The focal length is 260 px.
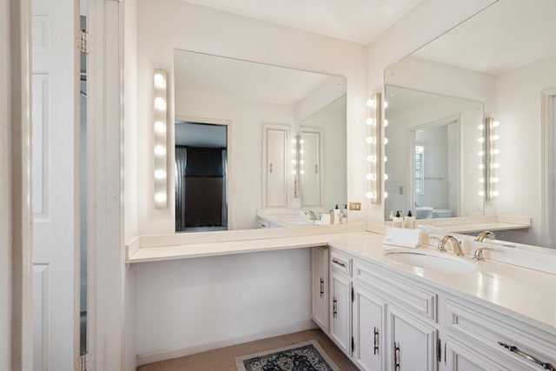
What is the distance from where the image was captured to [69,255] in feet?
4.65

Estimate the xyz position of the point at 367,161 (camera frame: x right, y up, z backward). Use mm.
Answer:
(843, 230, -2449)

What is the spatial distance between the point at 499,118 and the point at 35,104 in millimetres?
2584

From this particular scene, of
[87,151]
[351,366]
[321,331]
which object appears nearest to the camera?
[87,151]

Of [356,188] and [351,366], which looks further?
[356,188]

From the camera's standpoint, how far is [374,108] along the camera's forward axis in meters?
2.35

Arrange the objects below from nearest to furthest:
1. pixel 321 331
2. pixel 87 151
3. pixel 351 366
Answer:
pixel 87 151 → pixel 351 366 → pixel 321 331

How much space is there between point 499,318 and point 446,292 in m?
0.20

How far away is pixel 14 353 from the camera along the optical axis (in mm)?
463

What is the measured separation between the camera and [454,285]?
3.61 feet

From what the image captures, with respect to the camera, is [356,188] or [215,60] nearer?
[215,60]

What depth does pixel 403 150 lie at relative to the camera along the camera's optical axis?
2145 mm

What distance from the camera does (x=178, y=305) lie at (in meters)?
1.89

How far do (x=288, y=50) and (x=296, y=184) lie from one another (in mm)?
1146

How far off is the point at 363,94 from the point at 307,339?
7.32 feet

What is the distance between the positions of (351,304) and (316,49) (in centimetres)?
209

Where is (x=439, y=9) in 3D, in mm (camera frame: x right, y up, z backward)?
(1121, 1220, -1798)

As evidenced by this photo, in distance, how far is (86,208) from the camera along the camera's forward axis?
4.70 ft

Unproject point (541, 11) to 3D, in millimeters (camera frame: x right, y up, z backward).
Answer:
(1327, 875, -1302)

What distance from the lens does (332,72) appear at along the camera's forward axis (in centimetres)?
236

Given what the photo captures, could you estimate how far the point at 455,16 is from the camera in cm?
170

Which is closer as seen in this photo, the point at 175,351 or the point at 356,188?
the point at 175,351

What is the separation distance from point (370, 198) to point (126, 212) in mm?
1966
